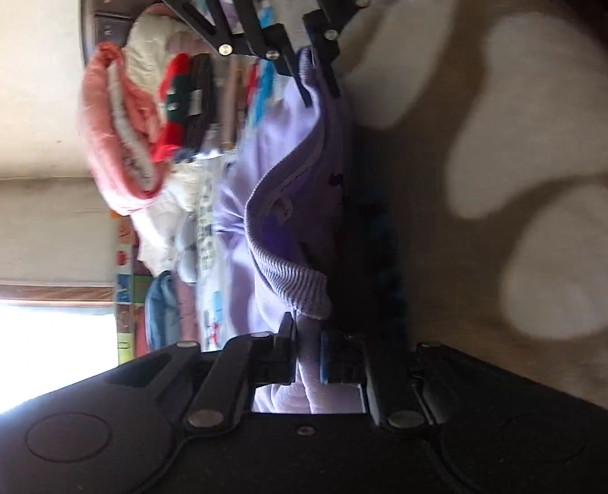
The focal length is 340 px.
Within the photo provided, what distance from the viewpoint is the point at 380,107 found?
0.673ft

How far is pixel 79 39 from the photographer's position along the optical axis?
97.1 centimetres

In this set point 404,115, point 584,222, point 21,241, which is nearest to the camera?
point 584,222

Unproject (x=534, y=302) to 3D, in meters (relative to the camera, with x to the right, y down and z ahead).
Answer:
(0.093, 0.023, 0.113)

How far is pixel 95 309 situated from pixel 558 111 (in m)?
2.12

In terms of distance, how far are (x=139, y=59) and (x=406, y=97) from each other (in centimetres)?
99.5

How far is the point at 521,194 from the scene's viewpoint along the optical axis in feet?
0.39

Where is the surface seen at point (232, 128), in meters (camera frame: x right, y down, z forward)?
(-0.136, -0.224, 0.602)

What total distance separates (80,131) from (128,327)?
1.06m

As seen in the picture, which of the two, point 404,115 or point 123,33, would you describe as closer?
point 404,115

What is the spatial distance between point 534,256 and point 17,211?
95.05 inches

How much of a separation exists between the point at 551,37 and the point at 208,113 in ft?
1.93

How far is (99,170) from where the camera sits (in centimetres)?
102.1

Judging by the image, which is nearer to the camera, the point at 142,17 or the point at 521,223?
the point at 521,223

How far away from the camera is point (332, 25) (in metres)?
0.17

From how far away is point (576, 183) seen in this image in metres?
0.10

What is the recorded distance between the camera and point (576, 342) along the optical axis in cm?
9.3

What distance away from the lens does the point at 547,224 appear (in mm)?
108

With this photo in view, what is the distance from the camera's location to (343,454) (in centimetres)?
5.2

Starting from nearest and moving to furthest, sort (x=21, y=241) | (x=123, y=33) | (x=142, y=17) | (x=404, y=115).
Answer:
(x=404, y=115) → (x=142, y=17) → (x=123, y=33) → (x=21, y=241)

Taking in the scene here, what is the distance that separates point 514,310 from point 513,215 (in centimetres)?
4.0

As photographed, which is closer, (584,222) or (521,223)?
(584,222)

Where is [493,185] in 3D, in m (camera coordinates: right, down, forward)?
(0.084, -0.027, 0.132)
